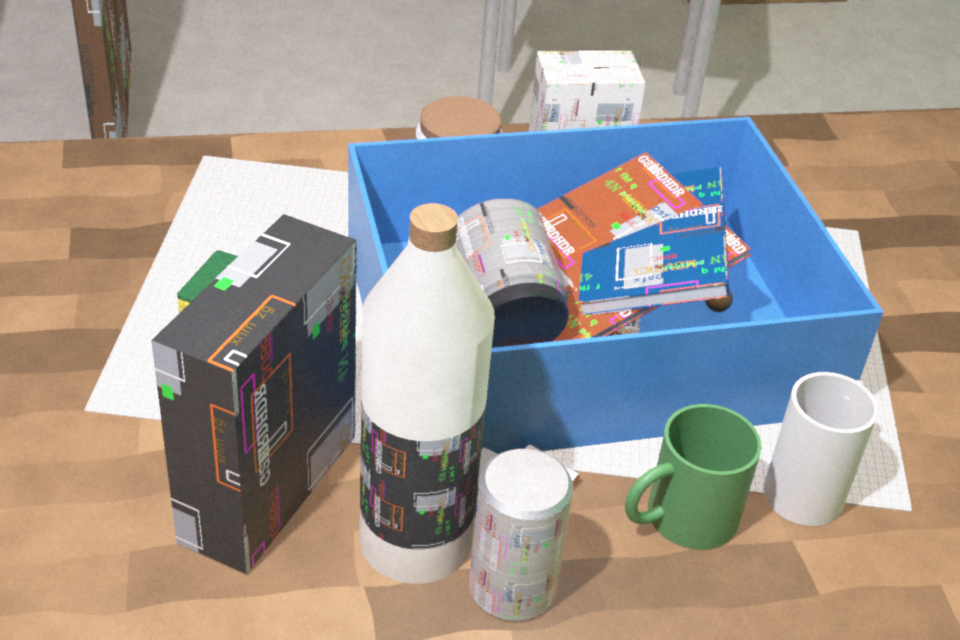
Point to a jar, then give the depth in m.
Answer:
(514, 270), 1.075 m

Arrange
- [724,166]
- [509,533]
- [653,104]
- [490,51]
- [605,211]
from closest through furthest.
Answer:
[509,533]
[605,211]
[724,166]
[490,51]
[653,104]

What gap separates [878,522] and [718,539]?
144mm

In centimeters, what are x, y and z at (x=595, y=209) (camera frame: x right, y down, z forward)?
(10.7, -10.3, 123.2)

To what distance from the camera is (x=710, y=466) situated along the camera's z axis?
3.547 ft

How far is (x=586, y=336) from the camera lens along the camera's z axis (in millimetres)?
1132

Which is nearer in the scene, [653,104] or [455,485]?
[455,485]

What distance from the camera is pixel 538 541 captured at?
91.9 cm

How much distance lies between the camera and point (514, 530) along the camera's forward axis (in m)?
0.91

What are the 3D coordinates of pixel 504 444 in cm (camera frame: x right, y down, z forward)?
(2.0, 10.3, 109.6)

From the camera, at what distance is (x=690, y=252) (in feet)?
3.80

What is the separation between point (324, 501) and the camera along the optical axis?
105.7 centimetres

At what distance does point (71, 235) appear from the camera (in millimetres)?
1291

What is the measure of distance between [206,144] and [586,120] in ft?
1.38

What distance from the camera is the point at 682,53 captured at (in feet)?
9.09

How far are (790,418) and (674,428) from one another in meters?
0.09

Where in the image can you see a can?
(519, 533)

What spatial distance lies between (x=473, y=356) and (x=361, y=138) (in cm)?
64.2

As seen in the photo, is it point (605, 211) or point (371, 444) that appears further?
point (605, 211)
